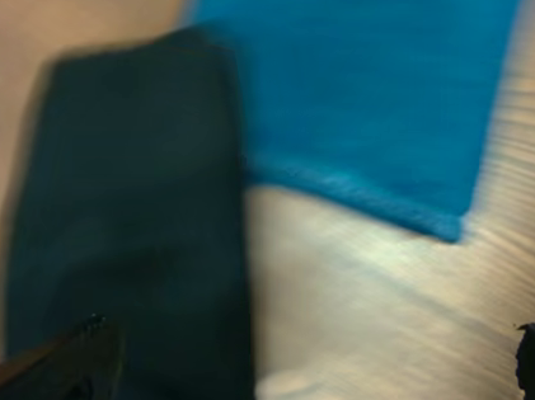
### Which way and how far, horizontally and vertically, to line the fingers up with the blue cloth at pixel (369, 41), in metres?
0.032 meters right, then 0.044 meters up

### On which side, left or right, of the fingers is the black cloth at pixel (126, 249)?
left

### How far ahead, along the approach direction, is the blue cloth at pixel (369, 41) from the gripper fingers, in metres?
0.204 meters

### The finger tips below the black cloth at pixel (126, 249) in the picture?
yes

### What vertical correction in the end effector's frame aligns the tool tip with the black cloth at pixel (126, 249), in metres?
0.059 meters down

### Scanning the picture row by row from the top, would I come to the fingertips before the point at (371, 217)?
no

